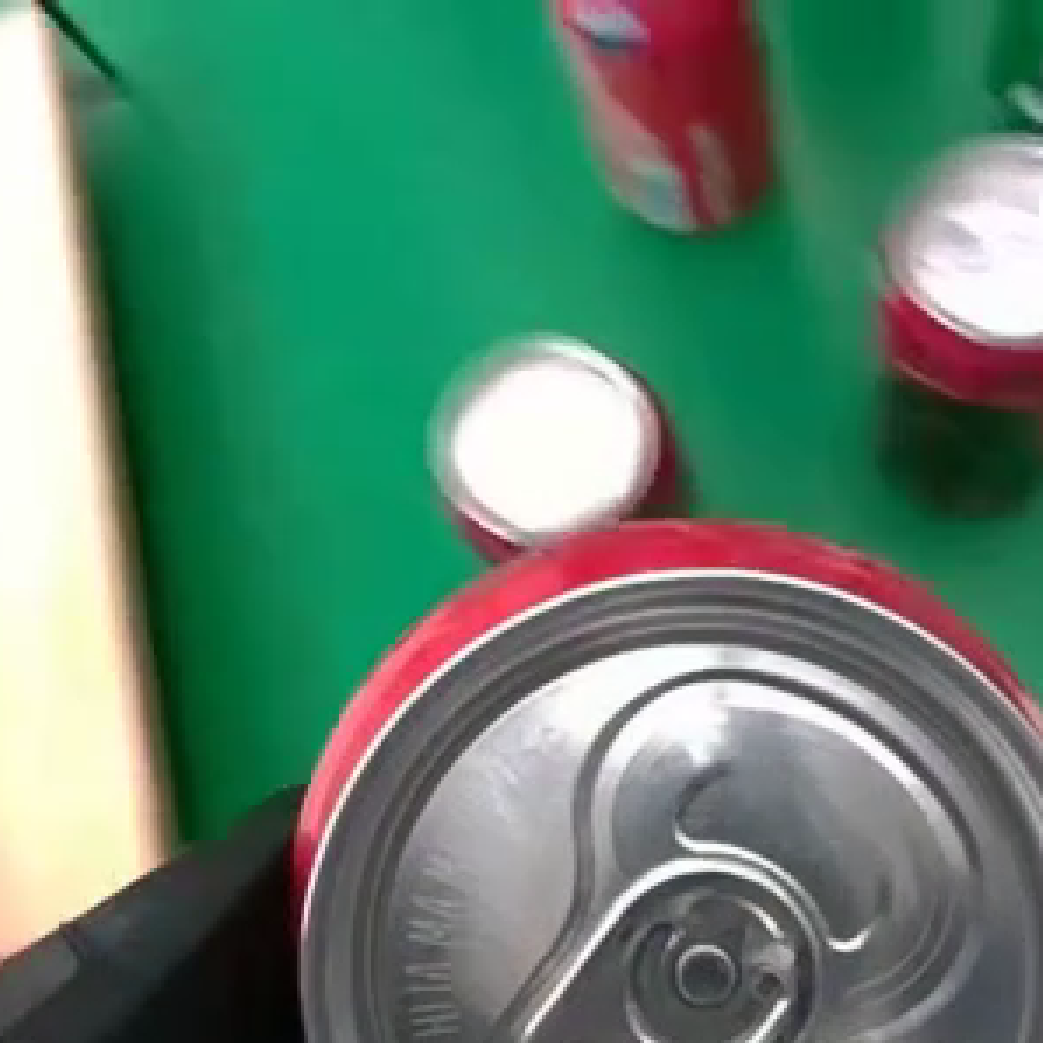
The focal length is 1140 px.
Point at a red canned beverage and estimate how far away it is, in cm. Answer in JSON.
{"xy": [670, 57], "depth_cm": 33.3}
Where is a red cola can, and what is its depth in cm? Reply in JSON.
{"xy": [1020, 229], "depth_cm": 27.5}
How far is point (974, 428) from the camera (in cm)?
30.6
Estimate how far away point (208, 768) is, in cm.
42.9
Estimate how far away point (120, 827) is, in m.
0.380
